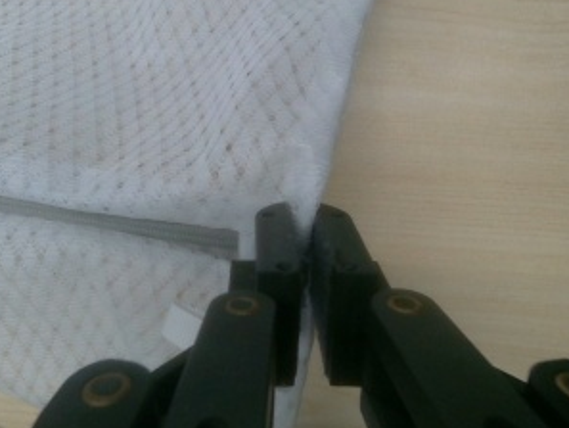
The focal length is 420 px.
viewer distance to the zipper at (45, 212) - 15.7 cm
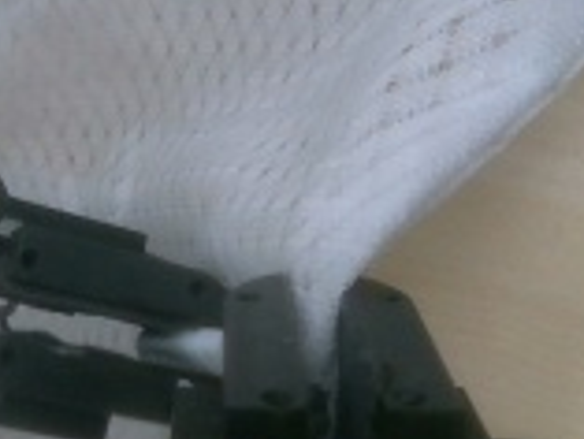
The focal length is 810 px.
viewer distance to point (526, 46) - 13.1 cm
